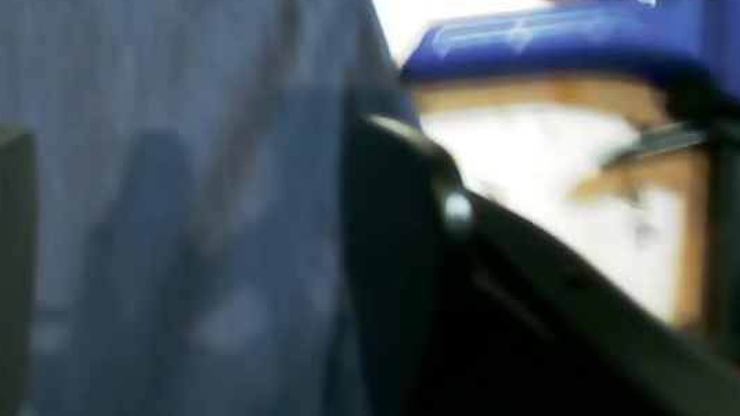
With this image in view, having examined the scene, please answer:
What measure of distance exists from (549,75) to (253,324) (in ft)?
0.381

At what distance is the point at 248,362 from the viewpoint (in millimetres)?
209

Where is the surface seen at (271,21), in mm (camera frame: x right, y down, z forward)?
(-30, -57, 231)

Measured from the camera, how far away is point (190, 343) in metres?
0.206

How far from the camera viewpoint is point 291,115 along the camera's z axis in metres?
0.226

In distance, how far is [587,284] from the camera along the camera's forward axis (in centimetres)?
8.5

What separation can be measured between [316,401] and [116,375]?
5.5 cm

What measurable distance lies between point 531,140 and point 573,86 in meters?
0.022

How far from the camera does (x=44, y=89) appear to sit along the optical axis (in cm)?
21.0

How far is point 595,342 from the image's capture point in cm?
7.5

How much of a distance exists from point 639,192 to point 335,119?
0.301 feet

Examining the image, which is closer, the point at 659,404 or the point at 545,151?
the point at 659,404

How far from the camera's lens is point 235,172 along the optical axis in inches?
8.57

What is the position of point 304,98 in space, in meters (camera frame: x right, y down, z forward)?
(-0.020, -0.033, 0.228)

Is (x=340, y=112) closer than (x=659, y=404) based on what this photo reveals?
No

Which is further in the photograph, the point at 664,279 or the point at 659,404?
the point at 664,279

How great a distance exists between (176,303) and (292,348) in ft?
0.114

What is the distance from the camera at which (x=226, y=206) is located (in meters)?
0.215

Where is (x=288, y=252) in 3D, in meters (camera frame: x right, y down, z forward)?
(-0.024, 0.013, 0.217)

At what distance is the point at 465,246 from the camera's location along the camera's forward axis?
0.089m
